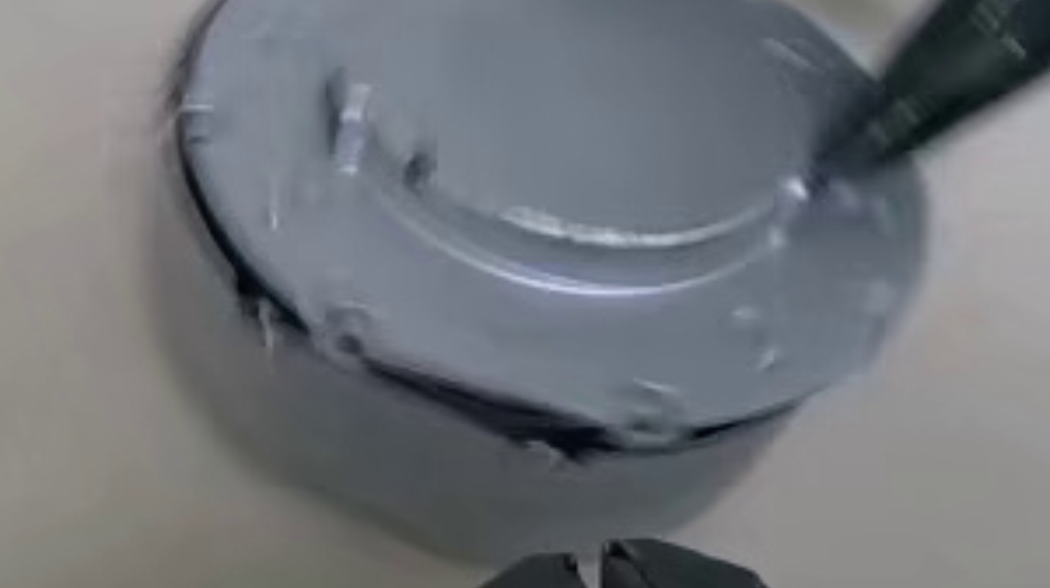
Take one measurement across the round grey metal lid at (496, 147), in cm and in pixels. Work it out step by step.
Real size ≈ 9.2 cm
Opposite edges: (190, 56), (914, 273)
Apparent size = sqrt((914 - 190)^2 + (273 - 56)^2) = 756 px
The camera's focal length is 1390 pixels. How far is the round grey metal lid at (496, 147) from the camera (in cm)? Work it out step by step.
Depth = focal length * real size / apparent size = 1390 * 9.2 / 756 = 16.9 cm
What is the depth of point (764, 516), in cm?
18.2
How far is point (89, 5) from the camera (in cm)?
20.2
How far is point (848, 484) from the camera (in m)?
0.19
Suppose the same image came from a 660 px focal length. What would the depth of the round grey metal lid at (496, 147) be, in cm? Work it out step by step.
Depth = focal length * real size / apparent size = 660 * 9.2 / 756 = 8.0 cm
